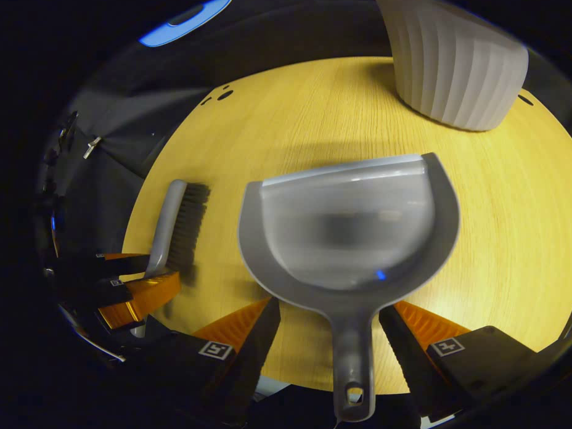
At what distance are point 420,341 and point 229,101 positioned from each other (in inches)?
22.06

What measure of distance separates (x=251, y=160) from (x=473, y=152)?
310 millimetres

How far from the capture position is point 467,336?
0.047 meters

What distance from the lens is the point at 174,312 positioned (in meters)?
0.236

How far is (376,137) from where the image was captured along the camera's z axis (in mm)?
214

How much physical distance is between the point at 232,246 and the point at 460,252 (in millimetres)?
252

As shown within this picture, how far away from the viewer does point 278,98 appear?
32.3cm

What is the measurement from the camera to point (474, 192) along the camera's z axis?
142 millimetres

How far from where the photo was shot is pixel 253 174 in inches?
10.34

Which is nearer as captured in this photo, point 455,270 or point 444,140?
point 455,270

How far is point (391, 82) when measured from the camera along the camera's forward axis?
0.810 feet

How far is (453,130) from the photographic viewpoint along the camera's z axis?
174mm

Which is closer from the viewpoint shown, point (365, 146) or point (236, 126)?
point (365, 146)

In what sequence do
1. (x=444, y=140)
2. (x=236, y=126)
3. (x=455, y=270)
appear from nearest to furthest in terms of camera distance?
(x=455, y=270) < (x=444, y=140) < (x=236, y=126)

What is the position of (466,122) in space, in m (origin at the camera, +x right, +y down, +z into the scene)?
(0.228, -0.146, 0.148)

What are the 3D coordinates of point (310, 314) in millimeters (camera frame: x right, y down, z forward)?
(19, 108, 166)

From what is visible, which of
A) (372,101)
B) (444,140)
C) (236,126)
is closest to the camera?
(444,140)

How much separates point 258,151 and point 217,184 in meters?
0.083

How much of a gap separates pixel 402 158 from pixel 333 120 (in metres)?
0.137

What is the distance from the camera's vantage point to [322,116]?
0.261 meters

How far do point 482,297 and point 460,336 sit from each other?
0.392ft

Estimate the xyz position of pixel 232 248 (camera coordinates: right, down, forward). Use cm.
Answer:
(-6.6, 4.5, 23.0)

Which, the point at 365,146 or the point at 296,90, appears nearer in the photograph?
the point at 365,146
